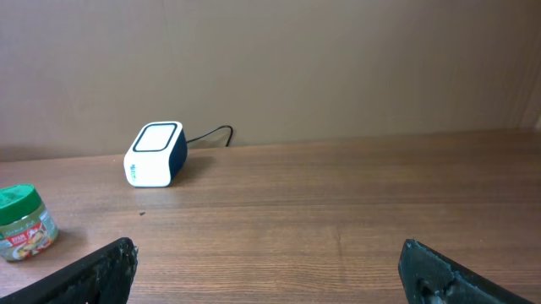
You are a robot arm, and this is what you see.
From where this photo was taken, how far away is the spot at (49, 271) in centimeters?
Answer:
Maybe 34.4 cm.
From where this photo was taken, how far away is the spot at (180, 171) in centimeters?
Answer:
Maybe 56.0 cm.
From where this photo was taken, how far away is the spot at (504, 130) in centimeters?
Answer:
Maybe 60.4 cm.
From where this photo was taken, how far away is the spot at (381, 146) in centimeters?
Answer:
Maybe 58.1 cm.
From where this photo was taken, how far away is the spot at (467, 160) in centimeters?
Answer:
Maybe 50.1 cm.
